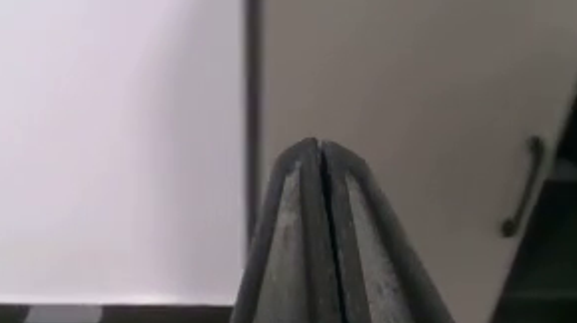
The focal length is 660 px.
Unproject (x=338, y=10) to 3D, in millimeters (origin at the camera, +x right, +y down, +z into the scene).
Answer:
(25, -76, 336)

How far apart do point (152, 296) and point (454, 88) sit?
0.52 metres

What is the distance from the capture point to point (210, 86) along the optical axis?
59.8cm

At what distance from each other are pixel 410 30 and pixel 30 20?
0.35 metres

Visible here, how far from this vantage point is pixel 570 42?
362 mm

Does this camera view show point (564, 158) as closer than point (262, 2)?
No

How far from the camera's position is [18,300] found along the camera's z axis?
0.76 m

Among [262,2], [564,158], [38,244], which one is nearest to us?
[262,2]

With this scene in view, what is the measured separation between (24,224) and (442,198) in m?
0.47

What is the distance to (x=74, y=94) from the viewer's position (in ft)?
1.96

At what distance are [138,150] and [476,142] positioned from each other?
0.35 meters

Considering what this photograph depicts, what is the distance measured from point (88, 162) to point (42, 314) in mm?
243

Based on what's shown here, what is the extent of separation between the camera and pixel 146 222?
2.290 ft

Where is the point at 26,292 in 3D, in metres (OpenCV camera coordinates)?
(-0.308, 0.154, 0.754)

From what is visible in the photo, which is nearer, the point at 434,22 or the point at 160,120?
the point at 434,22

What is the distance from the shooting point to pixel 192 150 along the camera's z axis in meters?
0.64

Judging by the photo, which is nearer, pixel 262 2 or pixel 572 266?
pixel 262 2

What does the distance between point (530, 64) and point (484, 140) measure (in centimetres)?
5.4

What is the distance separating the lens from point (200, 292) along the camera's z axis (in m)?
0.77

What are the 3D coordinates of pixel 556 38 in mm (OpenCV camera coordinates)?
(144, -66, 359)

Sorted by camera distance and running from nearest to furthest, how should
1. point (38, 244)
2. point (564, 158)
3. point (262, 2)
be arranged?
point (262, 2), point (564, 158), point (38, 244)

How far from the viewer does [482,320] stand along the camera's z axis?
516 millimetres

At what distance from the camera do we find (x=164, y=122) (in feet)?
2.04
